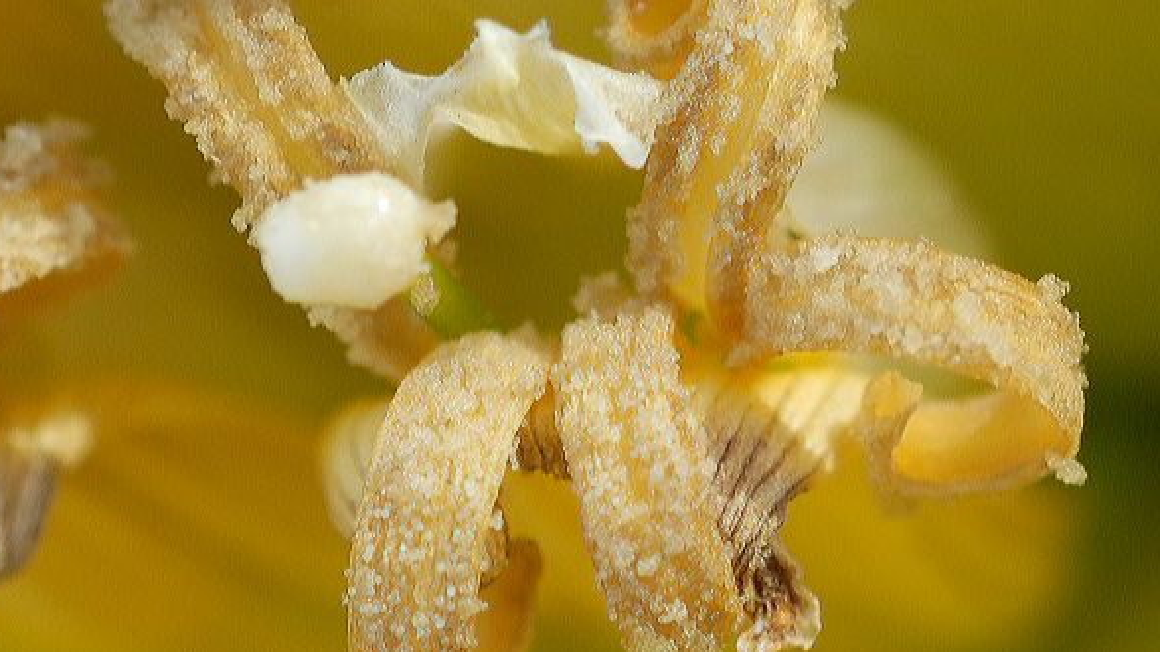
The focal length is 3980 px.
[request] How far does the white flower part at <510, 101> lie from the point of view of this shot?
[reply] The camera is separated from the white flower part at <510, 101> by 6.2 centimetres.
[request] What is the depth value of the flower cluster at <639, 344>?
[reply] From where the picture was taken, the flower cluster at <639, 344> is about 6.1 centimetres away.
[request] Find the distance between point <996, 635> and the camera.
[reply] The depth of point <996, 635> is 7.5 centimetres.
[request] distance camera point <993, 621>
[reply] The distance between the lens and point <993, 621> is 7.4 centimetres.
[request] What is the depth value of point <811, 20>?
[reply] Point <811, 20> appears at a camera distance of 6.1 centimetres.
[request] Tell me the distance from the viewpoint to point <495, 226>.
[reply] Seen from the camera, point <495, 226> lies at a depth of 7.0 centimetres.
